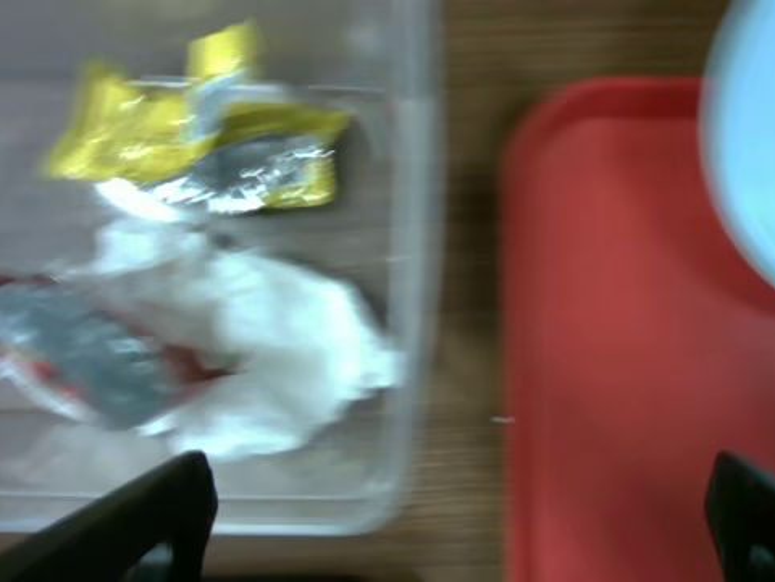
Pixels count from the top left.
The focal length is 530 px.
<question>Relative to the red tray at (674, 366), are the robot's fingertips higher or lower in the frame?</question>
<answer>lower</answer>
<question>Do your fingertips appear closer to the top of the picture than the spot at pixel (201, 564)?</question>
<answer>yes</answer>
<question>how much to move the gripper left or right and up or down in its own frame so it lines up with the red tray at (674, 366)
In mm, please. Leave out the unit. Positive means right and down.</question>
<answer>(101, 69)</answer>
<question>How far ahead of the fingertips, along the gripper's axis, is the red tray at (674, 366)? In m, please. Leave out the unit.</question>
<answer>0.138</answer>
